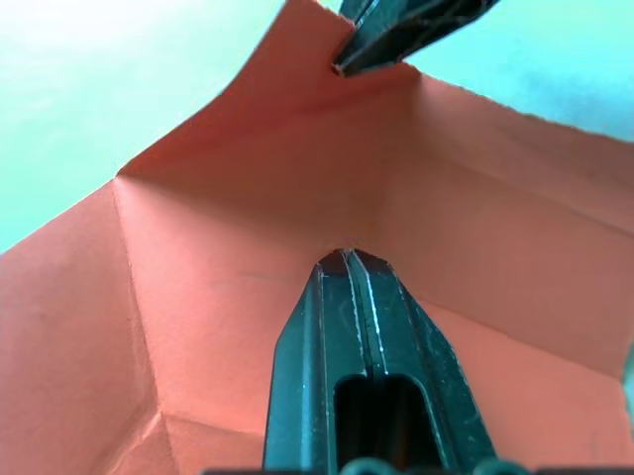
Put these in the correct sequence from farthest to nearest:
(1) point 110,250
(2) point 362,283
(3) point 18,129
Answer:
1. (3) point 18,129
2. (1) point 110,250
3. (2) point 362,283

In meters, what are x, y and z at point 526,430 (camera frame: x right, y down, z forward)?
(0.045, 0.042, 0.083)

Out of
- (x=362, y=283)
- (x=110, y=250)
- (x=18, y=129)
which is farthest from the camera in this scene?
(x=18, y=129)

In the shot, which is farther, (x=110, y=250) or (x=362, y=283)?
(x=110, y=250)

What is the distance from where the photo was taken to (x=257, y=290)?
95mm

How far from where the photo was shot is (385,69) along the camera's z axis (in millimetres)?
117

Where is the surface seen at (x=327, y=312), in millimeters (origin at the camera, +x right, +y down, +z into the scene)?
(2, 13, 66)

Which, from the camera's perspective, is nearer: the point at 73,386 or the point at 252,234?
the point at 73,386

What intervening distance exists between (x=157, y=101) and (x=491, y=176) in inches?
4.46

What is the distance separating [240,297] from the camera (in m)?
0.09

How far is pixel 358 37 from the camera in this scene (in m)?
0.10

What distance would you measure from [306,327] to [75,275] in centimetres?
6.0

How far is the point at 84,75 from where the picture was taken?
5.52 inches

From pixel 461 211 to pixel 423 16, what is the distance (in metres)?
0.05

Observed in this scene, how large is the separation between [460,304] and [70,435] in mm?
87

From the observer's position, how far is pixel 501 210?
0.372 feet

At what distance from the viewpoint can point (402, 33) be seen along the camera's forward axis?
3.71 inches

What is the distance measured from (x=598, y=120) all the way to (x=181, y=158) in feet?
0.46

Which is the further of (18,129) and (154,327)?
(18,129)

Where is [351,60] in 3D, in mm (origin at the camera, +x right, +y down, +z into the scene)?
(9, -44, 98)

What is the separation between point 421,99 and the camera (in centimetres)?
12.6

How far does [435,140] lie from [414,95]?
1.7 centimetres

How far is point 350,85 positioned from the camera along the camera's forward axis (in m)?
0.11
